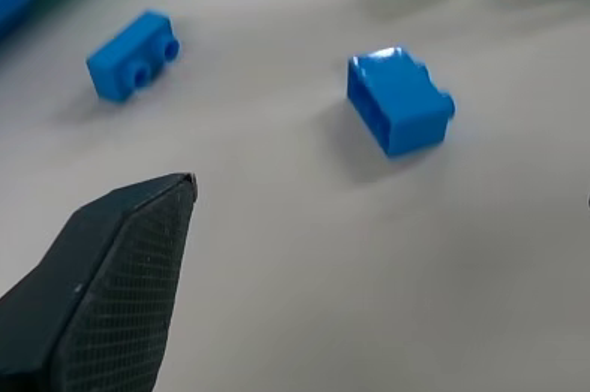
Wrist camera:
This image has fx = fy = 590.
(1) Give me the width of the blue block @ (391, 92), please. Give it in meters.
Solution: 0.025 meters
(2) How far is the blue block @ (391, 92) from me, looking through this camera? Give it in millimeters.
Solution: 182 millimeters
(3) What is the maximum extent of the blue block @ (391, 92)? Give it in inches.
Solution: 1.4 inches
